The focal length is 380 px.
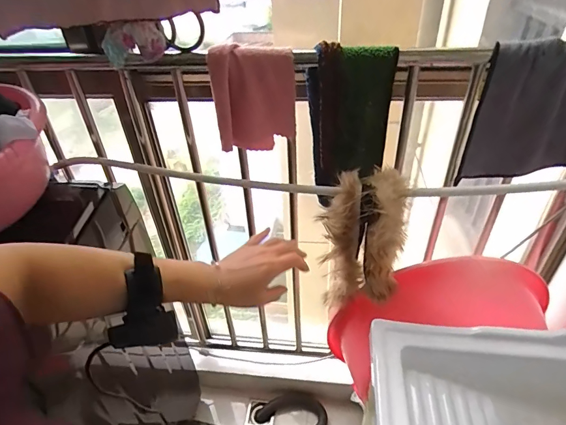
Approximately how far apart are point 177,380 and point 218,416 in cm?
26.4

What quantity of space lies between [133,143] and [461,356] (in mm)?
1079

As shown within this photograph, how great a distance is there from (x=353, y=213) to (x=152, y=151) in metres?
0.667

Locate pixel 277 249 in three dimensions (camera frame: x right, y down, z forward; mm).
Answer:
(-8, 51, 526)

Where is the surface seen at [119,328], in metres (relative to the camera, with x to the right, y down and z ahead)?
(-0.178, 0.126, 0.410)

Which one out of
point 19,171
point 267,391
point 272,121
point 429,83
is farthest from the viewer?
point 267,391

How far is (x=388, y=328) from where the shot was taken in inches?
27.92

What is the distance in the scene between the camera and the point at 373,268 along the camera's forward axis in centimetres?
75.3

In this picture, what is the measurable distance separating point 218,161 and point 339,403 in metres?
1.343

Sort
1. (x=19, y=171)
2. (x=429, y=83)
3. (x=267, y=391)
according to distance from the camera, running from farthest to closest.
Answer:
(x=267, y=391) > (x=429, y=83) > (x=19, y=171)

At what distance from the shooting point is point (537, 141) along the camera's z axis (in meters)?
0.713

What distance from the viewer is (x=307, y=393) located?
1.363 m

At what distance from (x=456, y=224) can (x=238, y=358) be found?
5.236 ft

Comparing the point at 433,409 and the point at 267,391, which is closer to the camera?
the point at 433,409

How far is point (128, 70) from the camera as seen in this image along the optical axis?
82.8 cm

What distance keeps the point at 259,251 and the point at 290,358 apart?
932mm

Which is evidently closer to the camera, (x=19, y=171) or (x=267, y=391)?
(x=19, y=171)

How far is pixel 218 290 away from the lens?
0.465 metres

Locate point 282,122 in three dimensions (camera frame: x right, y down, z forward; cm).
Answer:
(-0.1, -19.7, 82.4)

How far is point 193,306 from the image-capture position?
4.892ft

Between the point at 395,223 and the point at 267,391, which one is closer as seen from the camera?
the point at 395,223

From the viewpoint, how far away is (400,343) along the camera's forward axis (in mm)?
692

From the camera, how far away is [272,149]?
854mm
